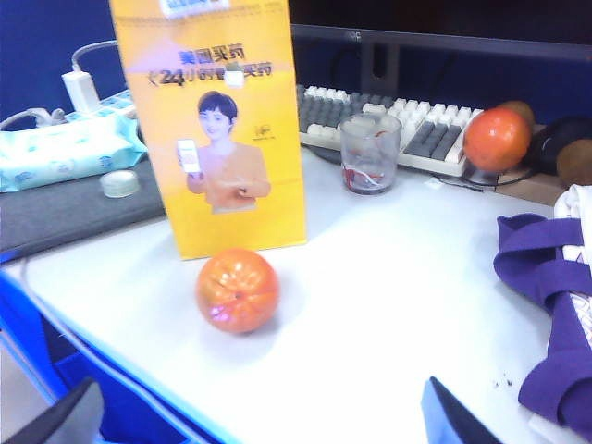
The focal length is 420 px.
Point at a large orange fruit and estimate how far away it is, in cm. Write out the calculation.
Position in the image: (496, 142)
Edges: (475, 117), (519, 161)
Size in pixels = sqrt((519 - 475)**2 + (161 - 117)**2) = 62 px
Real size ~ 7.7 cm
Distance from the camera = focal length * real size / size in pixels = 420 * 7.7 / 62 = 52.2 cm
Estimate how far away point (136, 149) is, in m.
0.636
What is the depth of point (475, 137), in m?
0.531
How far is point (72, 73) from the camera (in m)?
0.774
